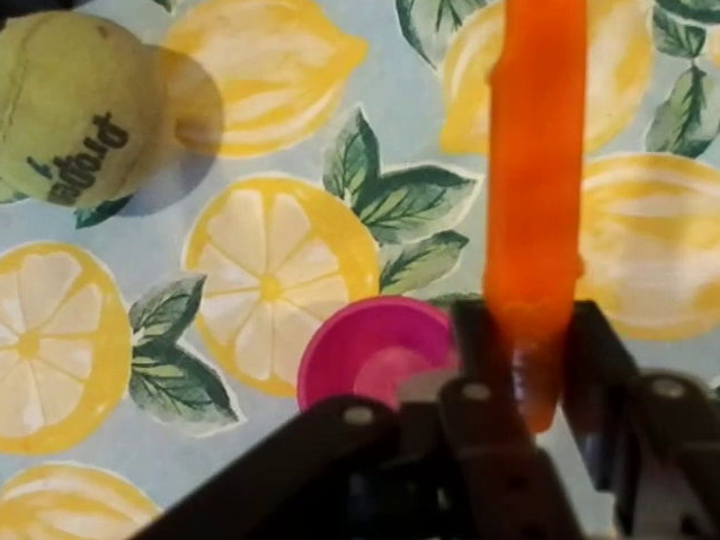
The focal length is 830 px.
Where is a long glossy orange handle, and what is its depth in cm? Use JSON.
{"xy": [538, 78], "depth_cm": 14.7}
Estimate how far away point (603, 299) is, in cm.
29.3
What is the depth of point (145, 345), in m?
0.308
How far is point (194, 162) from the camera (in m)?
0.316
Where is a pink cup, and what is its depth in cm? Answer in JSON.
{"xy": [382, 339], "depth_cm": 28.1}
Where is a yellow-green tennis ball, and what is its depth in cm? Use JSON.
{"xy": [67, 95], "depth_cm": 25.8}
